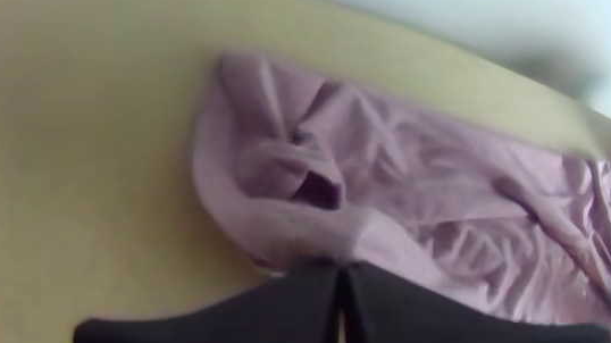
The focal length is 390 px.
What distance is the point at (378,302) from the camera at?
Approx. 0.066 m
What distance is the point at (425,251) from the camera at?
Approx. 0.289 m
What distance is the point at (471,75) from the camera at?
Approx. 0.444 m
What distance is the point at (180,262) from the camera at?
Approx. 0.226 m
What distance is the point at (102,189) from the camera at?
Approx. 0.228 m
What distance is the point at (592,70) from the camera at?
Approx. 0.656 m
